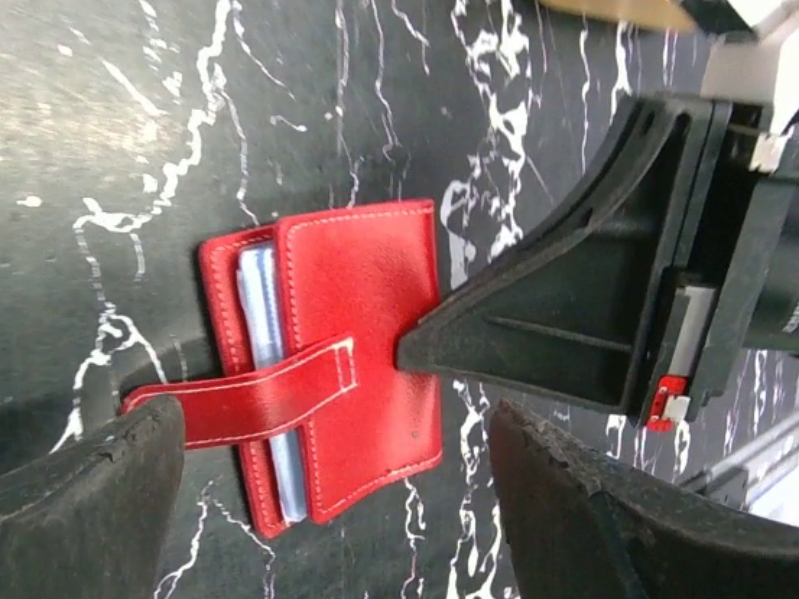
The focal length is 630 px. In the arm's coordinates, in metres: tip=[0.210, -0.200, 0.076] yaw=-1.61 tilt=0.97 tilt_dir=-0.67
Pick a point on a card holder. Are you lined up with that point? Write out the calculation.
Card holder: pixel (356, 364)
Where the gripper would land, going straight down: (236, 376)
Offset right in the image: about 0.047 m
Offset up in the image: about -0.002 m
Image right, in the arm's axes = (cos(yaw), sin(yaw)) = (cos(-1.61), sin(-1.61)) = (-0.039, -0.999)
Image up, in the arm's axes = (-sin(yaw), cos(yaw)) = (0.999, -0.039)
Move = offset right * image right + offset up * image up = 0.047 * (-0.039, -0.999) + (-0.002) * (0.999, -0.039) = (-0.004, -0.047) m
New position = tip + move = (0.210, -0.200) + (-0.004, -0.047) = (0.206, -0.247) m
Distance to move = sqrt((-0.004)^2 + (-0.047)^2) = 0.047 m
Lined up (within 0.02 m)? 0.047 >= 0.02, so no
